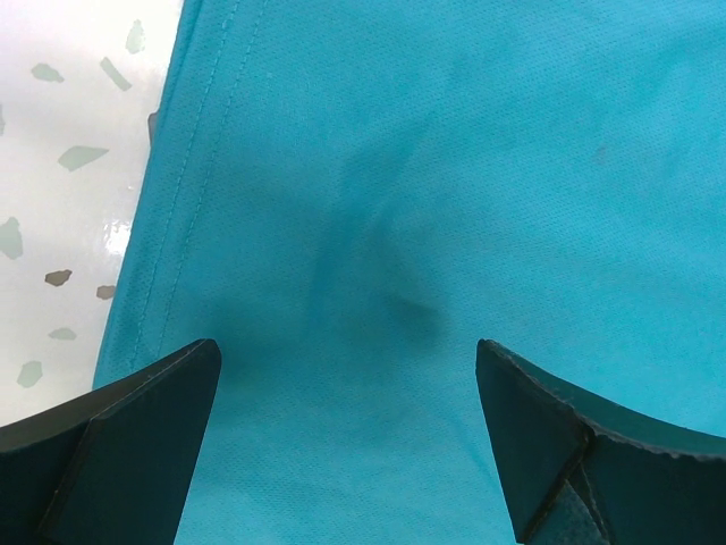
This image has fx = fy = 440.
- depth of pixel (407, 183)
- It's roughly 15.8 cm from the lens.
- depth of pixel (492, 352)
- It's roughly 12.9 cm from the lens.
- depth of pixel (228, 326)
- It's roughly 16.3 cm from the lens.
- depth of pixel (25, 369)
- It's roughly 15.6 cm from the lens.
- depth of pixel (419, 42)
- It's roughly 14.6 cm from the lens.
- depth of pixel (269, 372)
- It's roughly 17.0 cm from the lens.
